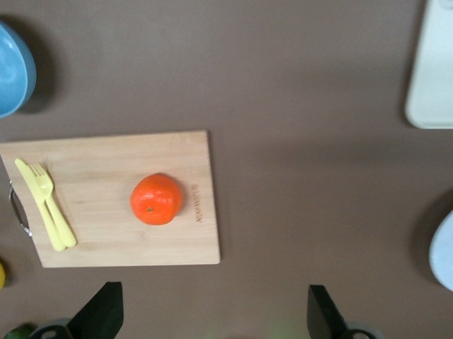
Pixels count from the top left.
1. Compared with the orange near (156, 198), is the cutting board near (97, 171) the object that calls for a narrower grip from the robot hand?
no
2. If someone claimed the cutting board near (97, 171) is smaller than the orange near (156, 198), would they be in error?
yes
